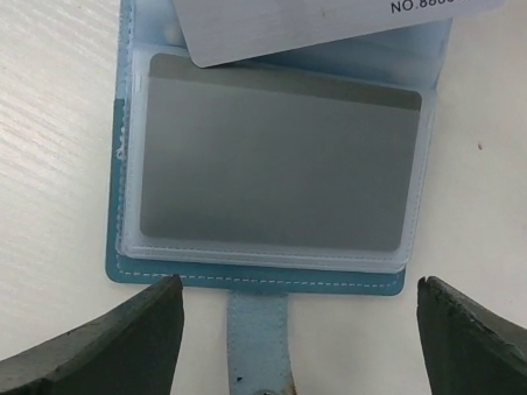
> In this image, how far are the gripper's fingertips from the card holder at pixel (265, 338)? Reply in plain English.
0.033 meters from the fingertips.
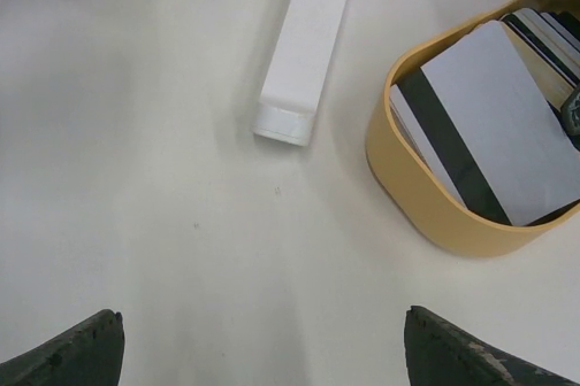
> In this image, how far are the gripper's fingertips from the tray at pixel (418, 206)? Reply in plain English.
0.112 meters from the fingertips.
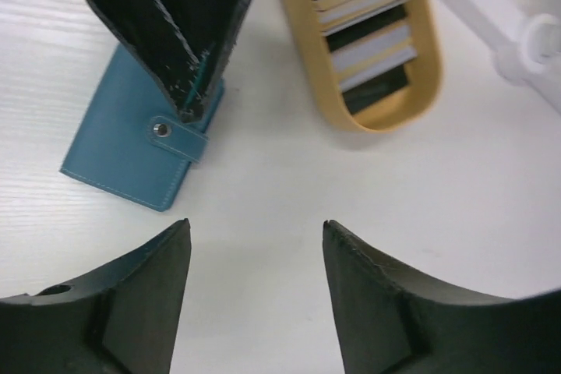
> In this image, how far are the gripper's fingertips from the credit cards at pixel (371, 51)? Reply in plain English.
0.196 meters from the fingertips.
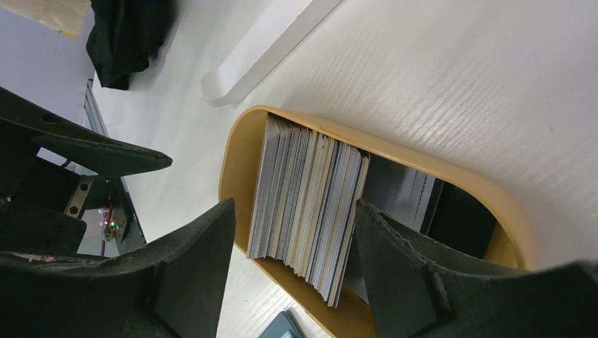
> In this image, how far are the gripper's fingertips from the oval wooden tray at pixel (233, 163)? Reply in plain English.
0.076 meters from the fingertips.
